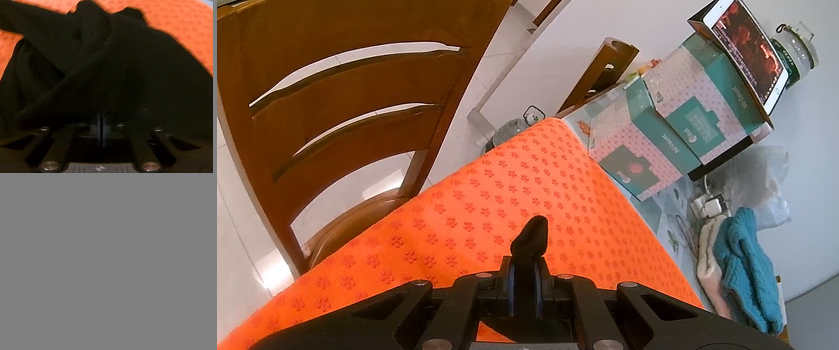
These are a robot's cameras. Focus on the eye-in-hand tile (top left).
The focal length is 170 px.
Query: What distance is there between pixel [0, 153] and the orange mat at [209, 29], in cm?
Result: 36.8 centimeters
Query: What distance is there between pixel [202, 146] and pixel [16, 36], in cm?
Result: 32.9 centimeters
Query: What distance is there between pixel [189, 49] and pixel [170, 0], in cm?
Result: 13.9 centimeters
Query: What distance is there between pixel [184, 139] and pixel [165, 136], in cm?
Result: 1.0 centimeters
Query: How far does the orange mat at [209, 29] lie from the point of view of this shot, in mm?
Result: 286 millimeters
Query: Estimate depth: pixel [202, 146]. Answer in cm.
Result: 6.9 centimeters
